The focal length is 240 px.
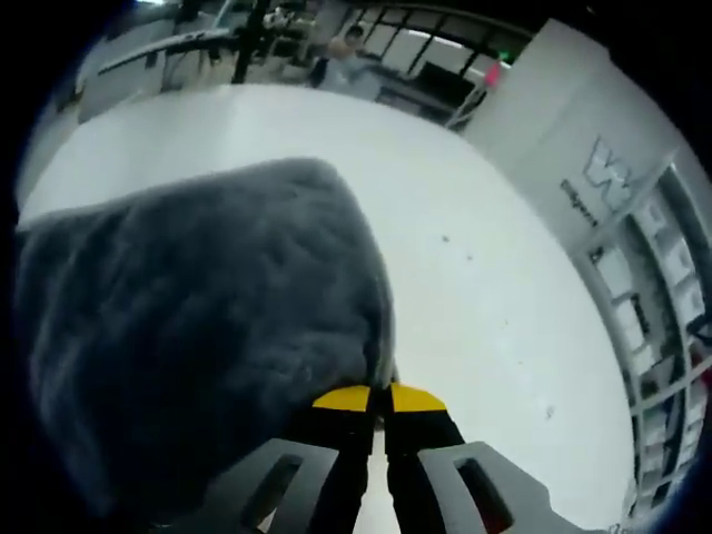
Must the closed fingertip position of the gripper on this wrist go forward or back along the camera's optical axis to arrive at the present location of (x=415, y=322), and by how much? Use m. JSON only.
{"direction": "forward", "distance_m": 0.036}

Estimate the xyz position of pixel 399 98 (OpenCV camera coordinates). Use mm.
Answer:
(248, -1563, 1610)

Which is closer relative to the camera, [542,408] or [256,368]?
[256,368]

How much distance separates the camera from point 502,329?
0.666ft

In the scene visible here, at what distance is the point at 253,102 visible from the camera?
0.273 metres

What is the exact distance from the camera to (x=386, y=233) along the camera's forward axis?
20.5 centimetres

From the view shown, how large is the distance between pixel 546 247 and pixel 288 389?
23.23 inches

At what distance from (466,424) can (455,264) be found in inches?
5.87

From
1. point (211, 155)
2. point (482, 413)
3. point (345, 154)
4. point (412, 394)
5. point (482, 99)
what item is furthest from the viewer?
point (482, 99)

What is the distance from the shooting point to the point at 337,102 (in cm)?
39.9

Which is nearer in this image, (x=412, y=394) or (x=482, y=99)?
(x=412, y=394)

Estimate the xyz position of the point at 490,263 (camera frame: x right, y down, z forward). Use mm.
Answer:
(143, -17, 259)

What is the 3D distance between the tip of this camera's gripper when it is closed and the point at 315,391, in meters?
0.048

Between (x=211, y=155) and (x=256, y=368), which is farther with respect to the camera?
(x=211, y=155)

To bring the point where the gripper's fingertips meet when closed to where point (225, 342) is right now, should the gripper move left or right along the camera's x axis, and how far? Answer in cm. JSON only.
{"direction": "left", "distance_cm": 8.2}

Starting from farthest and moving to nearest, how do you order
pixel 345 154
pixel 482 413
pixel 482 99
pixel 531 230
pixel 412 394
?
pixel 482 99
pixel 531 230
pixel 345 154
pixel 482 413
pixel 412 394

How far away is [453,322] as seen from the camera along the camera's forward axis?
18.0 centimetres

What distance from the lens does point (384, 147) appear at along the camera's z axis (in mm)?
325

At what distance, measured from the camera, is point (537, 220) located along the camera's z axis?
1.799 ft

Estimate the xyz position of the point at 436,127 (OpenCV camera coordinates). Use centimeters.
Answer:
(21.1, -48.7, 63.1)

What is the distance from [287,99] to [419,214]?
0.342 meters

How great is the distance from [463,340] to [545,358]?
5.81 inches

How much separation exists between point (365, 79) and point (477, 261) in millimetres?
2074

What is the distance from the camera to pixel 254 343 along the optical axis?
0.332ft

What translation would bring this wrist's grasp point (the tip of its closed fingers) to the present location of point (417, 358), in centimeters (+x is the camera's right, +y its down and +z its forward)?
(1.9, -0.1, 2.0)

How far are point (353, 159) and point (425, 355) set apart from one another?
234mm

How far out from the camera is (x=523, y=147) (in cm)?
166.6
